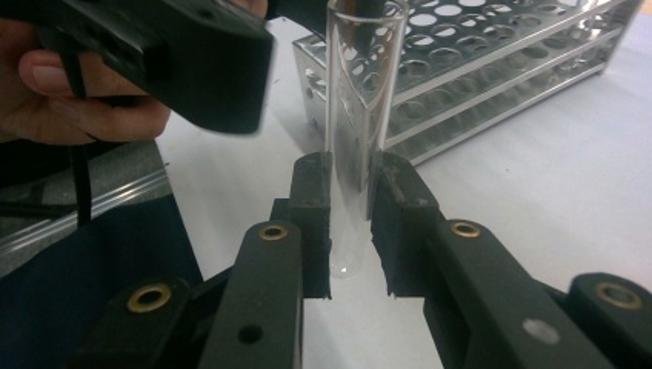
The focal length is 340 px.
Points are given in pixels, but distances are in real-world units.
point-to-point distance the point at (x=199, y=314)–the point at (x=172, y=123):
29 centimeters
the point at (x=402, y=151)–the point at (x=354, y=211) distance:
15 centimeters
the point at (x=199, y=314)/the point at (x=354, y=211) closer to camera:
the point at (x=199, y=314)
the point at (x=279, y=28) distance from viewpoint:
43 centimeters
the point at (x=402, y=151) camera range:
23 centimeters
